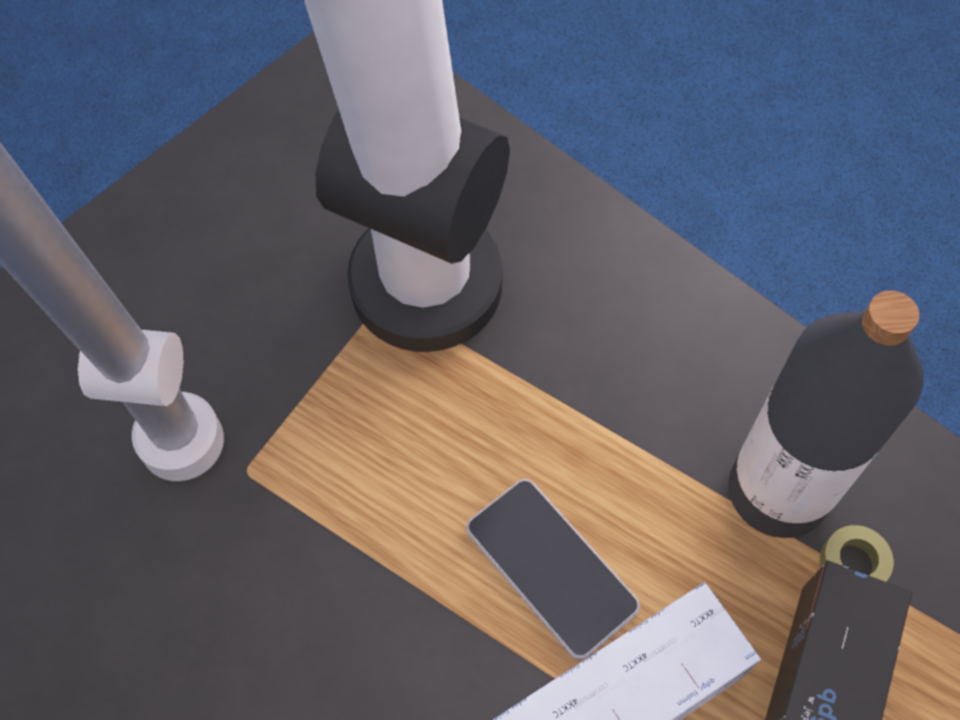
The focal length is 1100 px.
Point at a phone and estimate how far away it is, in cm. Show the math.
Position in the image: (553, 569)
Endpoints: (520, 595), (584, 540)
Size in pixels = √((584 - 520)² + (595 - 540)²) = 84 px
Real size ≈ 7.2 cm
Depth = focal length · real size / size in pixels = 1100 · 7.2 / 84 = 94.3 cm
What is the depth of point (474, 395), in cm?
100.1
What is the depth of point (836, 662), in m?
0.81
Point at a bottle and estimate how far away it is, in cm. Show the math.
Position in the image: (828, 416)
Endpoints: (781, 373), (878, 450)
Size in pixels = √((878 - 781)² + (450 - 373)²) = 124 px
Real size ≈ 8.6 cm
Depth = focal length · real size / size in pixels = 1100 · 8.6 / 124 = 76.3 cm
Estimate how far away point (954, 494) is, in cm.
95.2
